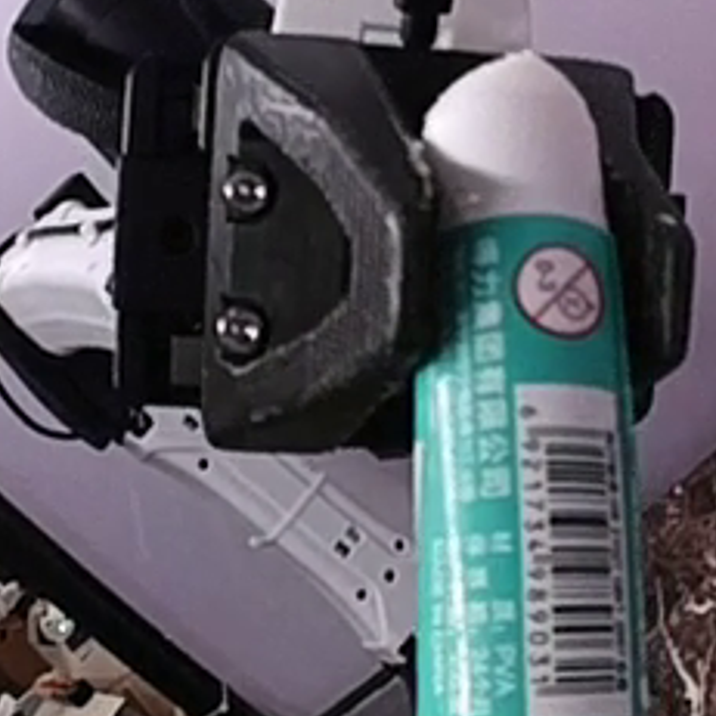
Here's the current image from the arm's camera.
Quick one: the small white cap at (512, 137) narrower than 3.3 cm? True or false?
true
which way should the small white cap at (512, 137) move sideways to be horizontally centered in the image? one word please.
left
